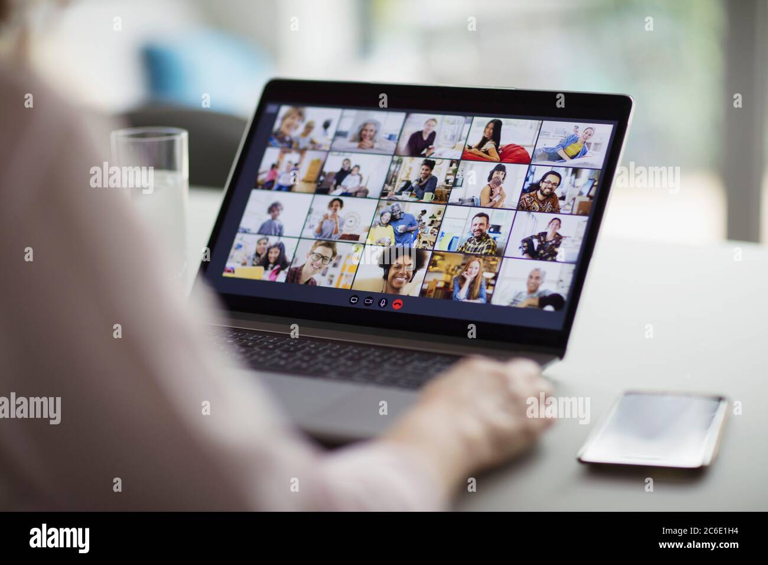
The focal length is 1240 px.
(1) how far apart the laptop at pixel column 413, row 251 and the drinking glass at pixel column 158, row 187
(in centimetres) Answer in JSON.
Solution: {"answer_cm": 24.5}
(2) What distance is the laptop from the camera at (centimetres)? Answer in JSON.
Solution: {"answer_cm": 101.9}
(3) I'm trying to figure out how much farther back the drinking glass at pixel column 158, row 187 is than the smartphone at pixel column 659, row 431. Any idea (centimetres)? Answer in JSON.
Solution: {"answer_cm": 26.8}
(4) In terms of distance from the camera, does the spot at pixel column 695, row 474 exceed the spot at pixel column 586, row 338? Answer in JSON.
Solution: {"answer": false}
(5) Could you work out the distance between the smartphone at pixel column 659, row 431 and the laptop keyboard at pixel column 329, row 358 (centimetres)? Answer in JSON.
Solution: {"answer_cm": 25.6}
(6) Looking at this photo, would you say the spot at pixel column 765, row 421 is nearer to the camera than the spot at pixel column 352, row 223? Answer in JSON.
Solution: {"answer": true}
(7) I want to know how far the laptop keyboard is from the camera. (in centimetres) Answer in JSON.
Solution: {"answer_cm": 94.5}
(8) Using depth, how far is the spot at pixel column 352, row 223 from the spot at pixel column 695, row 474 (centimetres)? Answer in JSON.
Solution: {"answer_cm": 38.3}
